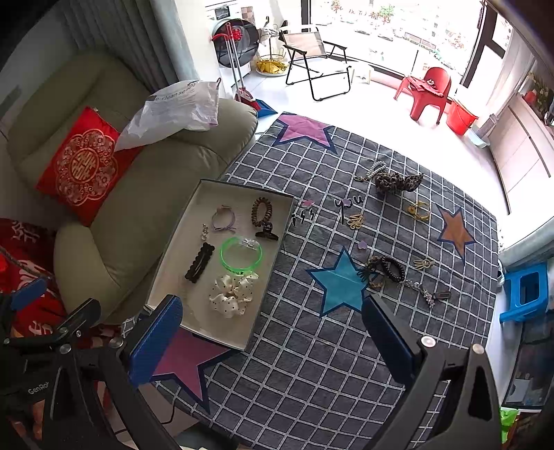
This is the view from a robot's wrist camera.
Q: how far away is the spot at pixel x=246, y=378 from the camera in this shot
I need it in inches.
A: 12.1
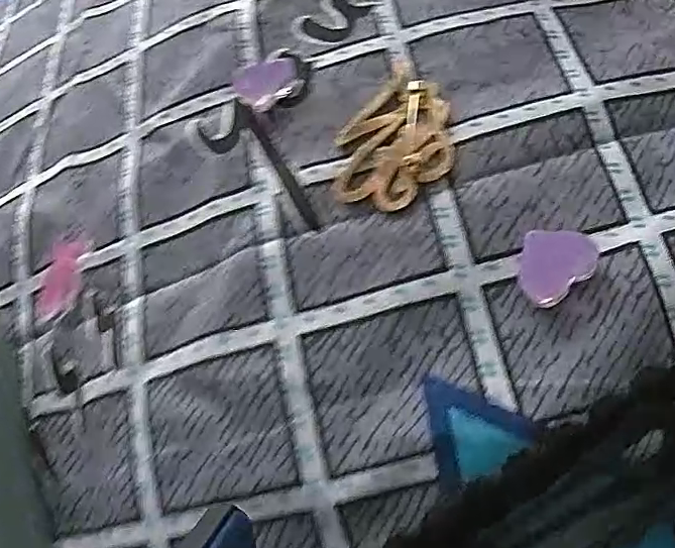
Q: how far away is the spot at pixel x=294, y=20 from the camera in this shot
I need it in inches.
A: 7.4
